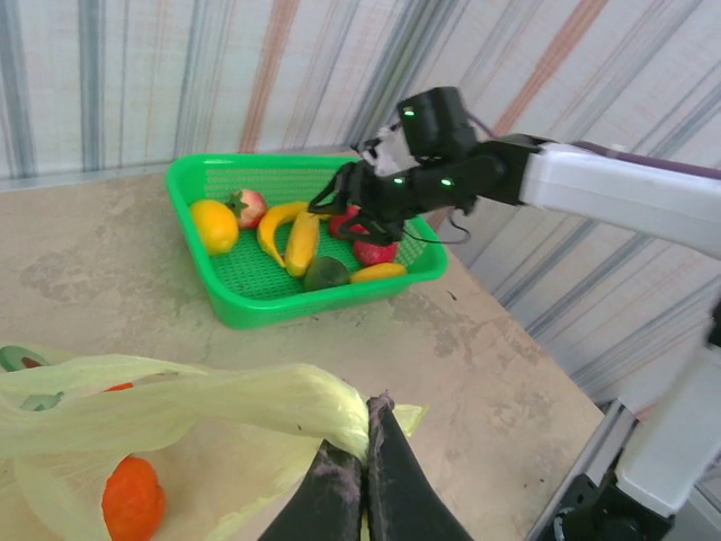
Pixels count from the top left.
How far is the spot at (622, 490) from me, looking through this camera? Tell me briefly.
It's about 17.8 inches away.
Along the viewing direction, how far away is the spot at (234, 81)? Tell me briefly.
27.6 inches, roughly.
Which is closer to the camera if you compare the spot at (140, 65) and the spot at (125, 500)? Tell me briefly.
The spot at (125, 500), by the look of it.
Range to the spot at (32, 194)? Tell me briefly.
I'd estimate 22.2 inches.
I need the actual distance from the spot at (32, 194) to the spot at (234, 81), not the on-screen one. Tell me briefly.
It's about 13.1 inches.
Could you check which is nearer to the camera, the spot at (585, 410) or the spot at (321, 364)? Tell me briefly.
It looks like the spot at (321, 364) is nearer.
